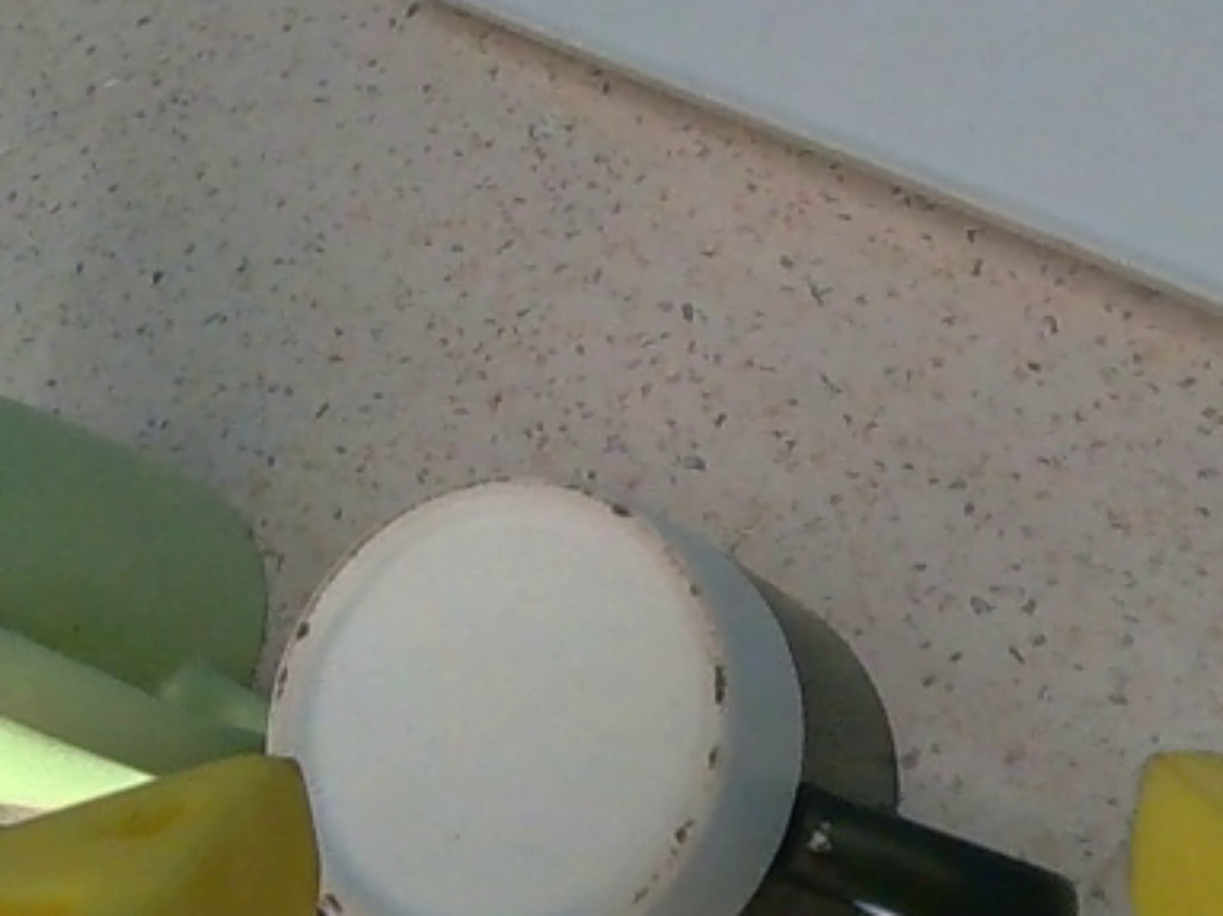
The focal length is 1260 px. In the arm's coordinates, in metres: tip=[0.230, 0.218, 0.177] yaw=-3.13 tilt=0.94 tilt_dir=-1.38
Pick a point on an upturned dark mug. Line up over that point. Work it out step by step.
Upturned dark mug: pixel (541, 742)
Where the gripper would land: (879, 890)
Error right in the image: about -0.040 m
Error up in the image: about 0.016 m
Image right, in the arm's axes = (cos(yaw), sin(yaw)) = (cos(-3.13), sin(-3.13)) = (-1.000, -0.012)
Image up, in the arm's axes = (-sin(yaw), cos(yaw)) = (0.012, -1.000)
Move = error right * image right + error up * image up = -0.040 * (-1.000, -0.012) + 0.016 * (0.012, -1.000) = (0.040, -0.016) m
Goal = tip + move = (0.230, 0.218) + (0.040, -0.016) = (0.270, 0.202) m
Length of the move = sqrt(0.040^2 + (-0.016)^2) = 0.043 m
Already lined up (within 0.02 m)? 0.043 >= 0.02, so no
